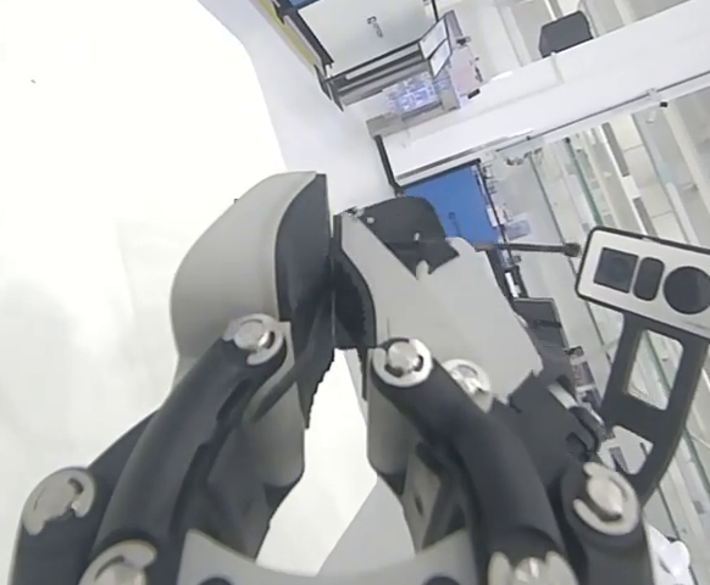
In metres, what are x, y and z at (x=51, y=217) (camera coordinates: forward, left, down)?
(0.286, 0.169, -0.044)

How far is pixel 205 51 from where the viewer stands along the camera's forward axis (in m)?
0.546

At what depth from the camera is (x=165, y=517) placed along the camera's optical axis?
0.073 metres

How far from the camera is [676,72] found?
9.512 ft

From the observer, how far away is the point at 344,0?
2.655 m

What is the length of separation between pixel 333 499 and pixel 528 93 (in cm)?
322.7

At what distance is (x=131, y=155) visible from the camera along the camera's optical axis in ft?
1.221

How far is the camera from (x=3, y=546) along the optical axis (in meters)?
0.233

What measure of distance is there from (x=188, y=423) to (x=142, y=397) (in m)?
0.275

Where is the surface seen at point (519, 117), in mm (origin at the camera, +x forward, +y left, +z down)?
(3264, -998, -1107)

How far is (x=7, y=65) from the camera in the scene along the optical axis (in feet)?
0.875

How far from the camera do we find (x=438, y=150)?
3466 mm

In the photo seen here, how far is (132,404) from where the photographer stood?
324mm

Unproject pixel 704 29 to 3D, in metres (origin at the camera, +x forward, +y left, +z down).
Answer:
(2.810, -1.847, -1.425)

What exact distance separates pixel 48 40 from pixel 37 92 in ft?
0.144
